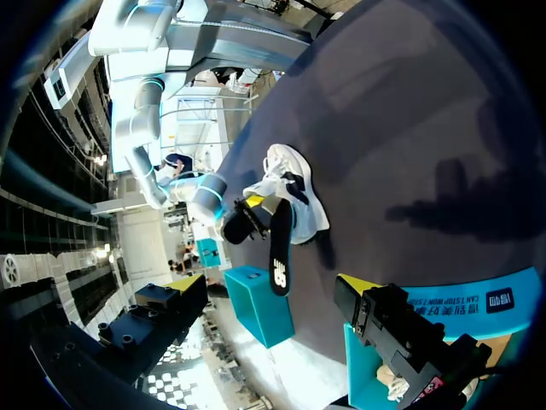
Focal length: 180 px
Input: Order the white shoe at (x=299, y=184) and the point at (x=201, y=80) by distance to the camera: which is closest?
Output: the white shoe at (x=299, y=184)
Input: What depth does the camera see the point at (x=312, y=117) at? Roughly is fine.
Output: 0.4 m
Input: Tell me how far it is between the point at (x=312, y=117) and the white shoe at (x=299, y=184). Roughly is fine.
Output: 0.2 m
Input: How far is the point at (x=232, y=346) from me, looking through this camera? Roughly is fine.
Output: 5.8 m
